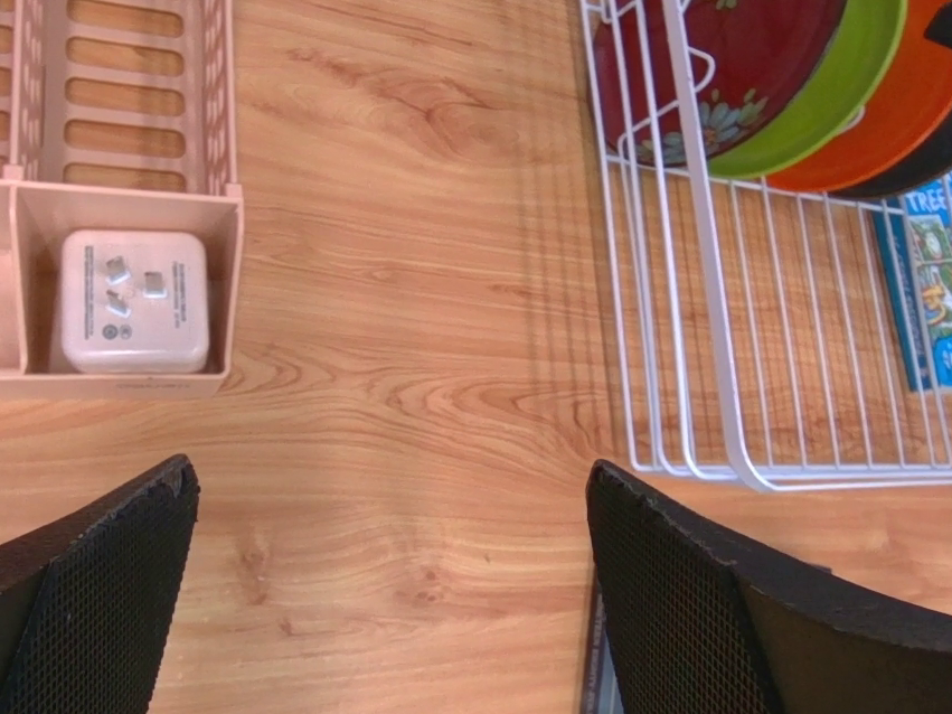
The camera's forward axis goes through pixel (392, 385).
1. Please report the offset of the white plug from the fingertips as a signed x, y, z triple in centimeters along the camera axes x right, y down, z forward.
-10.3, -5.3, 14.4
